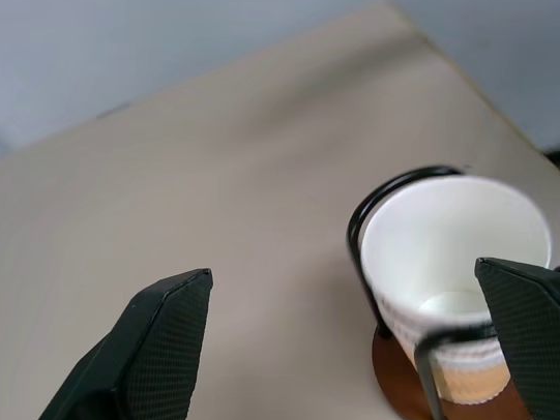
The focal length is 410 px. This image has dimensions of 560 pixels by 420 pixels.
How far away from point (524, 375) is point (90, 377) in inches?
3.21

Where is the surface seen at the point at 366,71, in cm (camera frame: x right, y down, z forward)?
(9.8, -15.5, 46.1)

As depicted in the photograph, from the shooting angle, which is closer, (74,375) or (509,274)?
(74,375)

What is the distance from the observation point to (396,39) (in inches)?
18.99

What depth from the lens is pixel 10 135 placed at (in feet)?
2.568

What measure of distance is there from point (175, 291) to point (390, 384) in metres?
0.201

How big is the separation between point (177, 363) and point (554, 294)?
0.072 metres

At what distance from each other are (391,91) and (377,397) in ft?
1.009

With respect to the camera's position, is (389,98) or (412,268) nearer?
(412,268)

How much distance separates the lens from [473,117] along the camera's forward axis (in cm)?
36.8

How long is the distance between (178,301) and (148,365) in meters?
0.016

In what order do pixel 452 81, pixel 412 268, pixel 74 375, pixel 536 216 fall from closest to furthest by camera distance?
pixel 74 375 → pixel 536 216 → pixel 412 268 → pixel 452 81

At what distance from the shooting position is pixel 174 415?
0.075 m

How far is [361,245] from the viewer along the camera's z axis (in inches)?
7.22

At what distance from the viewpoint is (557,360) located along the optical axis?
0.068m

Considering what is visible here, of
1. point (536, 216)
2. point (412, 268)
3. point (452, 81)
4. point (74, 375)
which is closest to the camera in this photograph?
point (74, 375)

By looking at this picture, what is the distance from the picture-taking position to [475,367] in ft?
0.553

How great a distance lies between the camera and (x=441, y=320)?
0.151 meters

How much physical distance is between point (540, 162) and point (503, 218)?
174 millimetres

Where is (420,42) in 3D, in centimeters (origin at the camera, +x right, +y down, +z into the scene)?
(16.0, -18.9, 46.2)

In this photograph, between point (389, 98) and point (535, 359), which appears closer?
point (535, 359)

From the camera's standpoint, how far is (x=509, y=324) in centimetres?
8.7

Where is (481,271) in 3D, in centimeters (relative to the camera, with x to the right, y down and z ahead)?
(5.2, 1.6, 10.2)
